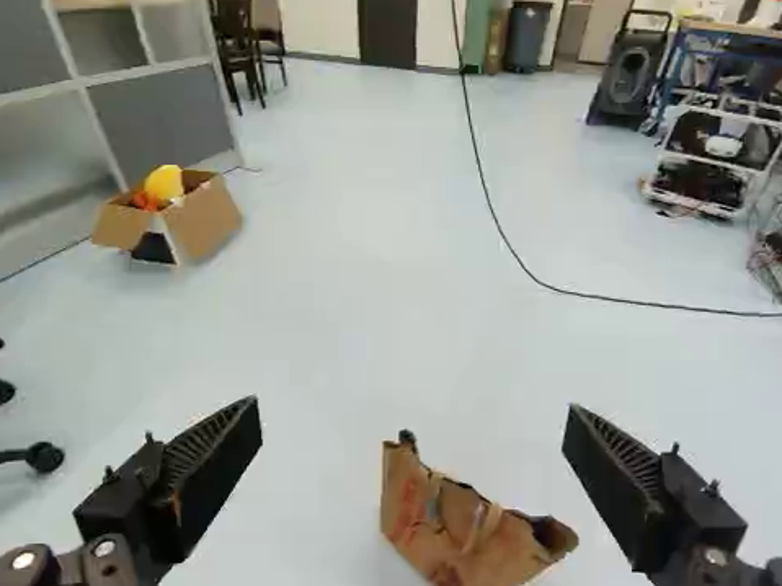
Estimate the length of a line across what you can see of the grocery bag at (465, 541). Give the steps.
Physical size: about 32.4 cm
Opposite edges: (380, 492), (530, 580)
Size in the image = sqrt((530 - 380)^2 + (580 - 492)^2) = 174 px
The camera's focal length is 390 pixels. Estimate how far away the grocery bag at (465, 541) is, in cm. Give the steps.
Depth = focal length * physical size / size in the image = 390 * 32.4 / 174 = 72.6 cm
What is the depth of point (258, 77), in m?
4.032
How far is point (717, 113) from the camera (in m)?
2.104
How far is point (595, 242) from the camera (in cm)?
204.9
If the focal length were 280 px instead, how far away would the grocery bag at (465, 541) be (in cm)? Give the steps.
Depth = focal length * physical size / size in the image = 280 * 32.4 / 174 = 52.1 cm
